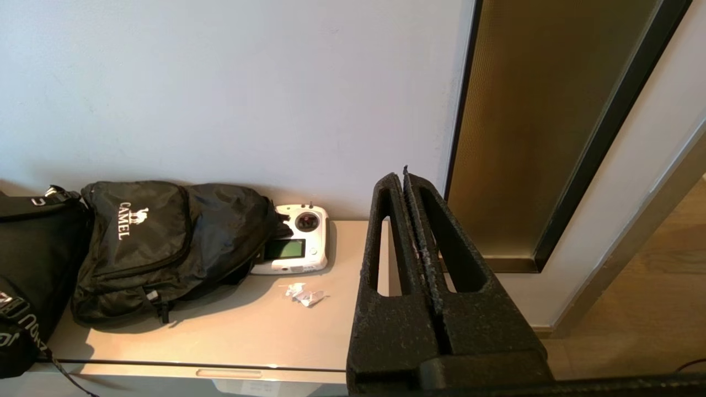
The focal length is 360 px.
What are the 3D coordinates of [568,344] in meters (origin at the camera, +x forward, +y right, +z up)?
(1.416, 0.862, -0.579)

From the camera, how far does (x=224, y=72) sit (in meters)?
0.585

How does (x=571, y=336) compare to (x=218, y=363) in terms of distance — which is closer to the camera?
(x=218, y=363)

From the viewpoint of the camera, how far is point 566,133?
648 mm

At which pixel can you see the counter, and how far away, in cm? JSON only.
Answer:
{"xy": [231, 325], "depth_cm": 67.0}

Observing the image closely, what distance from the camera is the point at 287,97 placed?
0.613 metres

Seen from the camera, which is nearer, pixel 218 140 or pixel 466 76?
pixel 466 76

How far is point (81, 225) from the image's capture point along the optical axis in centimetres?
72.2

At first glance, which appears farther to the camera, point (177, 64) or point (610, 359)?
point (610, 359)

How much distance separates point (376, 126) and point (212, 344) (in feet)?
1.636

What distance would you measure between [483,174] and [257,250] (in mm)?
480

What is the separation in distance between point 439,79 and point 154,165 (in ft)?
2.000

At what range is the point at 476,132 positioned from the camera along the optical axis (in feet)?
2.125

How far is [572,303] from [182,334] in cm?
111.4

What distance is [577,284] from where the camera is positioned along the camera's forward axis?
1043 mm

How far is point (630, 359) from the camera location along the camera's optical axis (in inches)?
53.93

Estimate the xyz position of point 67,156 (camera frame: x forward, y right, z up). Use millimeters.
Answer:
(754, -617, 95)

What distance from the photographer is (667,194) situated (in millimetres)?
707
